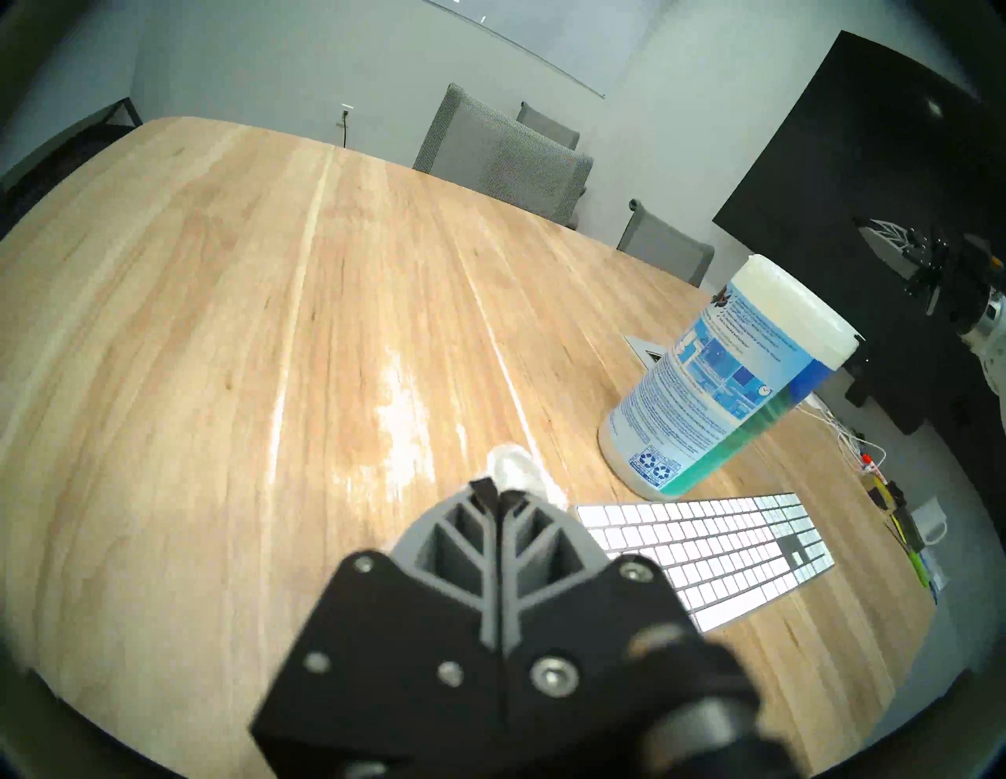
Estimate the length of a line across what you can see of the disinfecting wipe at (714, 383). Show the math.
Physical span ≈ 9.5 cm
Opposite edges: (673, 347), (765, 429)
Apparent span = √((765 − 673)² + (429 − 347)²) = 123 px
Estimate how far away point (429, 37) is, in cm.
183.9
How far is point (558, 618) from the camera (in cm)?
6.4
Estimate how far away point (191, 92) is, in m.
1.64
